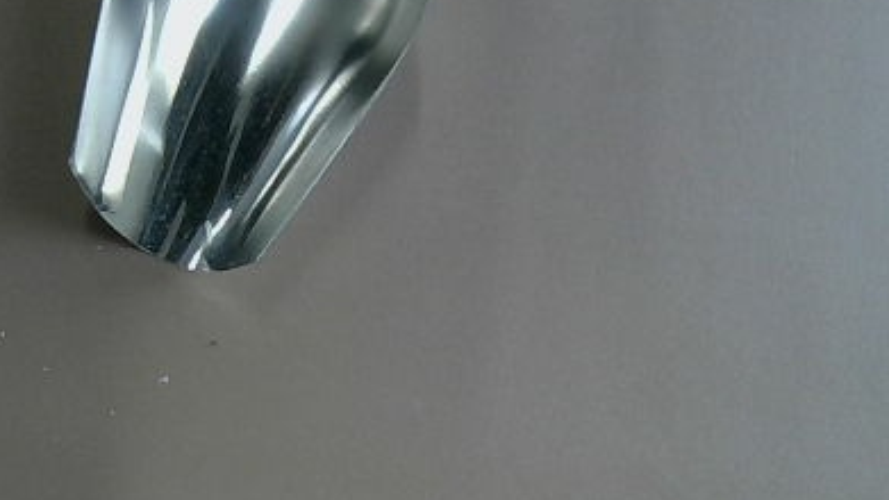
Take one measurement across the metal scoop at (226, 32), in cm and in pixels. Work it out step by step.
Real span ≈ 9.1 cm
Endpoints: (106, 2), (388, 73)
Apparent span = √((388 − 106)² + (73 − 2)²) = 291 px
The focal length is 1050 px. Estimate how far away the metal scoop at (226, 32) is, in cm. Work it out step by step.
Depth = focal length × real span ÷ apparent span = 1050 × 9.1 ÷ 291 = 32.8 cm
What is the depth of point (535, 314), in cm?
36.4
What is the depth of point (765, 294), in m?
0.369
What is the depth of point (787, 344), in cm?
36.9
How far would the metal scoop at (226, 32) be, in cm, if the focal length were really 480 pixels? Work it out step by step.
Depth = focal length × real span ÷ apparent span = 480 × 9.1 ÷ 291 = 15.0 cm
